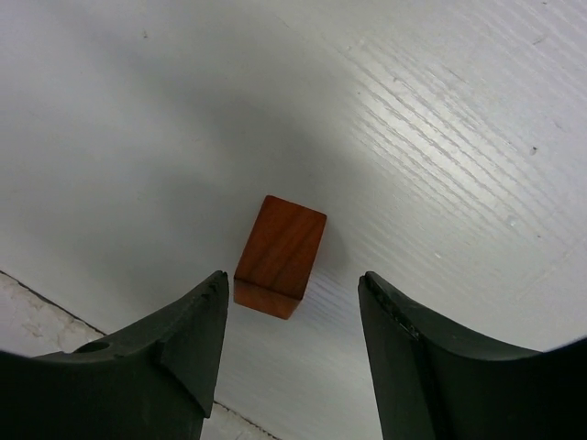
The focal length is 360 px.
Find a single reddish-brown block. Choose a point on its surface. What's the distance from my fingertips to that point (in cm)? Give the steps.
Where the fingertips would meet: pixel (293, 279), depth ≈ 14.9 cm
Single reddish-brown block: pixel (281, 255), depth ≈ 15.2 cm
Ahead = object depth − fingertip depth = 15.2 − 14.9 = 0.3 cm
Right of the fingertips ≈ -0.5 cm
Down from the fingertips ≈ -1.0 cm
Distance = √(ahead² + right² + down²) = √(0.3² + (-0.5)² + (-1.0)²) = 1.2 cm
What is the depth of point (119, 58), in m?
0.150
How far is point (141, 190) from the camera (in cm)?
16.6
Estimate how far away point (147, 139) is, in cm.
15.9
